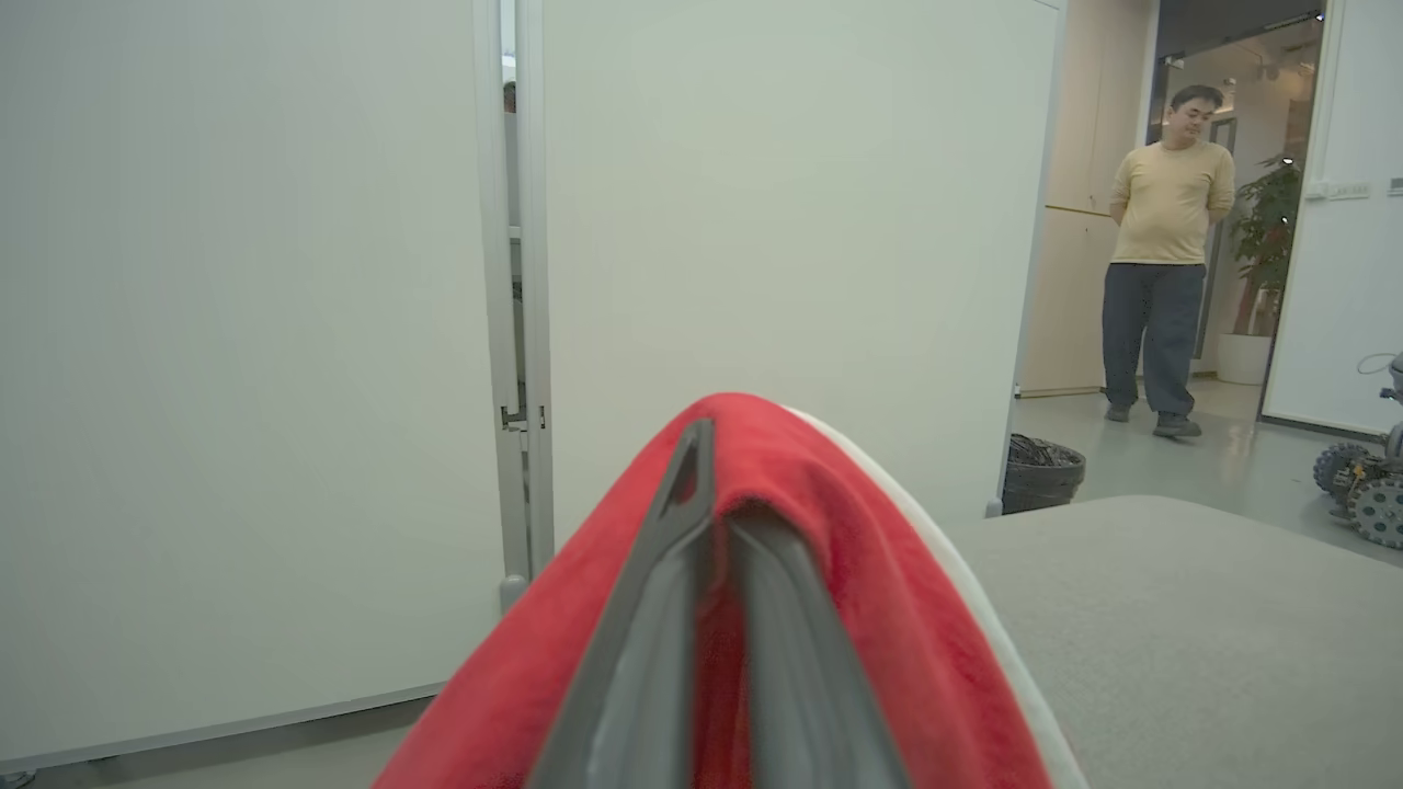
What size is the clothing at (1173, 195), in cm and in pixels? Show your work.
Physical size ~ 47.9 cm
Endpoints: (1171, 263), (1175, 151)
Apparent size = sqrt((1175 - 1171)**2 + (263 - 151)**2) = 112 px
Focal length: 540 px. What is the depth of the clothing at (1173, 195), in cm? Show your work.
Distance from the camera = focal length * physical size / apparent size = 540 * 47.9 / 112 = 230.9 cm
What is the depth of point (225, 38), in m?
0.590
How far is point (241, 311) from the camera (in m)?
0.645
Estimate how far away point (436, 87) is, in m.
0.681
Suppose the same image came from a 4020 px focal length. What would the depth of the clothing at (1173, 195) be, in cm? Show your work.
Distance from the camera = focal length * physical size / apparent size = 4020 * 47.9 / 112 = 1719.3 cm
